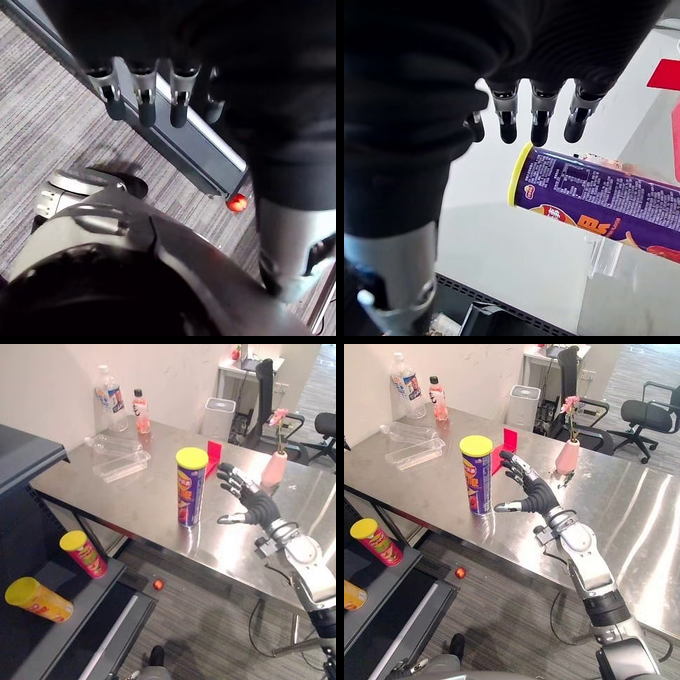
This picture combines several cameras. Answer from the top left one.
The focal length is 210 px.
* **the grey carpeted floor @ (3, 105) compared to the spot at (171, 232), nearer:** The spot at (171, 232)
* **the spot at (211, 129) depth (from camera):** 47.8 centimeters
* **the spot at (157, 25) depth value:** 7.2 centimeters
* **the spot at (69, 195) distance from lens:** 25.0 centimeters
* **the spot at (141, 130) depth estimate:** 54.7 centimeters
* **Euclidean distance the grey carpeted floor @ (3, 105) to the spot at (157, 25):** 57.3 centimeters
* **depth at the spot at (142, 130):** 53.7 centimeters
